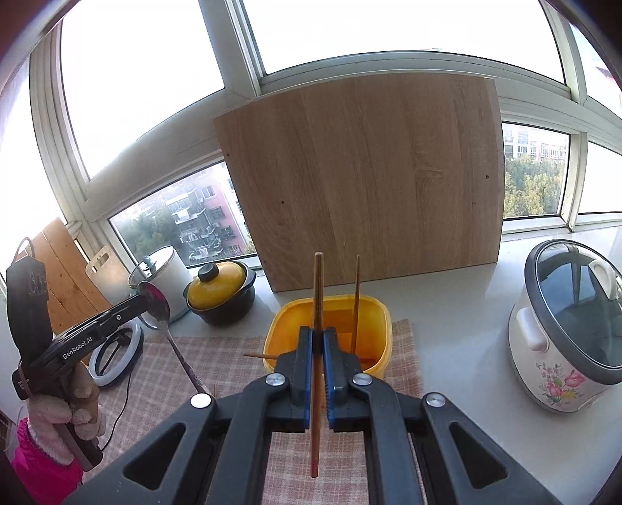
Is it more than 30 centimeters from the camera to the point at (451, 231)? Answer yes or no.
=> Yes.
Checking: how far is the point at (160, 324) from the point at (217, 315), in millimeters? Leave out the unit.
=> 281
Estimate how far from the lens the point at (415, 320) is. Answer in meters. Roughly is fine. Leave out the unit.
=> 0.41
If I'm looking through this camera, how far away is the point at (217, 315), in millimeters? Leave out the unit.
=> 474
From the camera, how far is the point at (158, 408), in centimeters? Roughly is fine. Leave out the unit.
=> 36
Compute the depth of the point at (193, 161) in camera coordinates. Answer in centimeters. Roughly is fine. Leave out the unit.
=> 44
